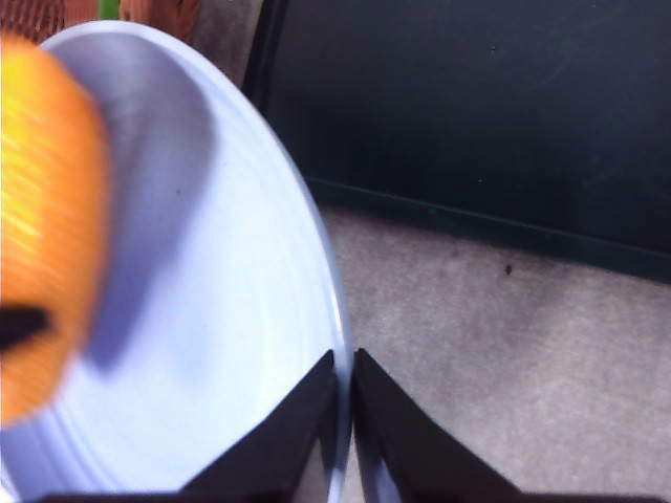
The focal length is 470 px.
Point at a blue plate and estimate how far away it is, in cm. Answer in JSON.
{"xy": [210, 314], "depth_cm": 16.8}
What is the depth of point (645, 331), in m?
0.176
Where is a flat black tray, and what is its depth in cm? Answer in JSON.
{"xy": [471, 116], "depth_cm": 21.5}
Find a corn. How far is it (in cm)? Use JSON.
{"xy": [47, 221], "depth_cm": 14.0}
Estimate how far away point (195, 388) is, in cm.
17.1
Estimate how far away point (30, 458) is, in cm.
18.4
